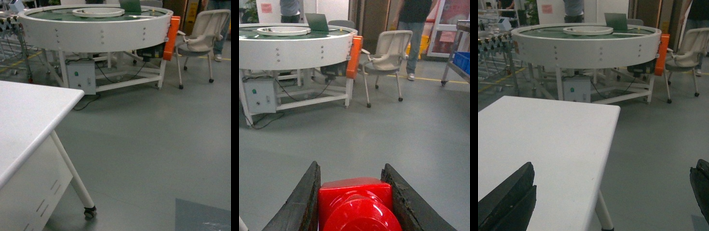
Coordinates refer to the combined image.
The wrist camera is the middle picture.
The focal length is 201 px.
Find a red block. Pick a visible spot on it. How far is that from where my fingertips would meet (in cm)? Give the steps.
Where the fingertips would meet: pixel (348, 170), depth ~ 10.1 cm
Red block: pixel (356, 206), depth ~ 7.0 cm
Forward = object depth - fingertip depth = 7.0 - 10.1 = -3.1 cm
Right of the fingertips ~ 0.0 cm
Down from the fingertips ~ 0.6 cm
Straight-line distance = sqrt(forward**2 + right**2 + down**2) = sqrt((-3.1)**2 + 0.0**2 + 0.6**2) = 3.2 cm
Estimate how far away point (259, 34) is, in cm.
213.4
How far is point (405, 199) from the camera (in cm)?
7.1
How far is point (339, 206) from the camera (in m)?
0.068
